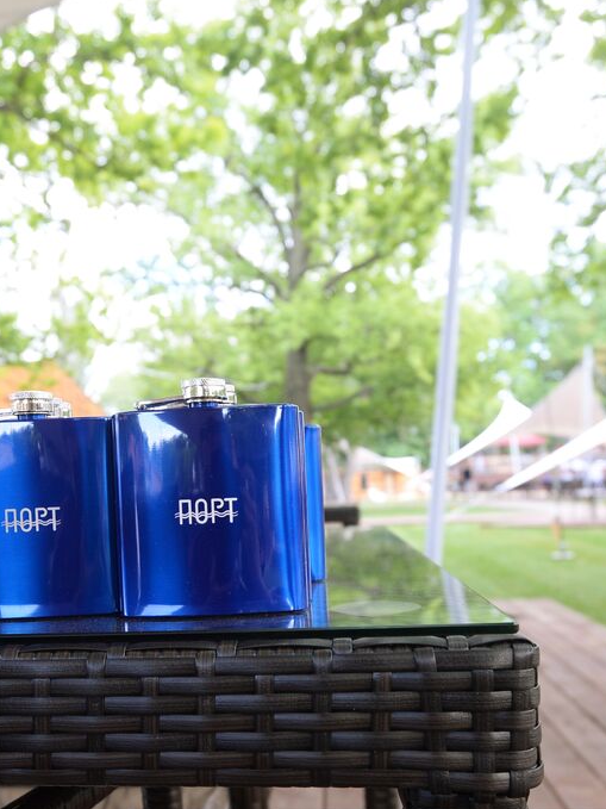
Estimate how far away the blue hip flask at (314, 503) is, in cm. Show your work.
Opposite edges: (312, 423), (317, 583)
True size ≈ 10.4 cm
Size in pixels = √((317 − 312)² + (583 − 423)²) = 160 px
Focal length ≈ 930 px
Distance = focal length × true size ÷ size in pixels = 930 × 10.4 ÷ 160 = 60.5 cm
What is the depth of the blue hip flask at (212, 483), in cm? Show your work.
Opposite edges: (212, 378), (212, 616)
True size ≈ 12.1 cm
Size in pixels = 616 − 378 = 238 px
Distance = focal length × true size ÷ size in pixels = 930 × 12.1 ÷ 238 = 47.3 cm
